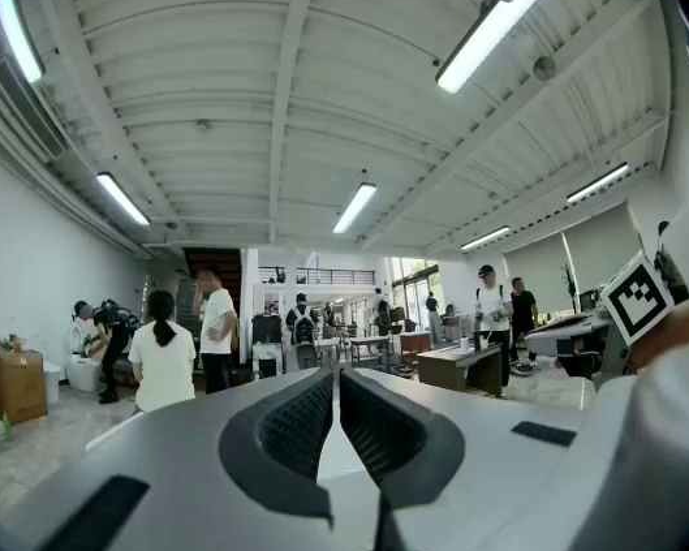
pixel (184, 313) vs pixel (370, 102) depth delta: 1.6 metres
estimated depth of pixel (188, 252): 3.3 metres
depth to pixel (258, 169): 2.0 metres
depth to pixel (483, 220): 3.4 metres
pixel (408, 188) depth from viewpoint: 2.5 metres
